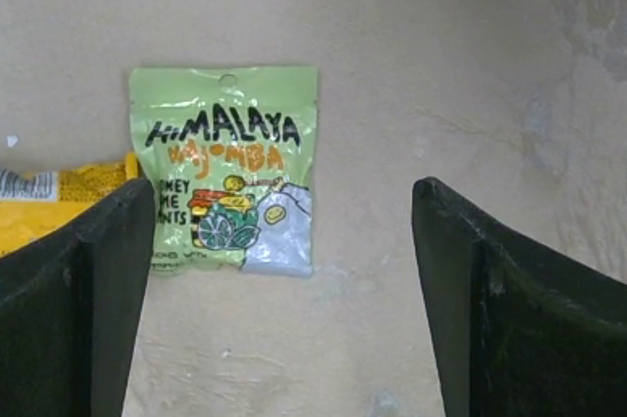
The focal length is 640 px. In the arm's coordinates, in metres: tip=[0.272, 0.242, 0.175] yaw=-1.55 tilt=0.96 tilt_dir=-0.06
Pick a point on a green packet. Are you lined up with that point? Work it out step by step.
Green packet: at (223, 138)
Going straight down, the gripper lands at: (250, 177)
Offset right in the image ≈ -0.013 m
Offset up in the image ≈ 0.018 m
Image right, in the arm's axes = (cos(yaw), sin(yaw)) = (cos(-1.55), sin(-1.55)) = (0.021, -1.000)
Image up, in the arm's axes = (-sin(yaw), cos(yaw)) = (1.000, 0.021)
Move = offset right × image right + offset up × image up = -0.013 × (0.021, -1.000) + 0.018 × (1.000, 0.021) = (0.018, 0.013) m
Goal = tip + move = (0.272, 0.242) + (0.018, 0.013) = (0.290, 0.255) m
Distance to move = √(0.018² + 0.013²) = 0.022 m
Lined up (within 0.02 m)? 0.022 ≥ 0.02, so no
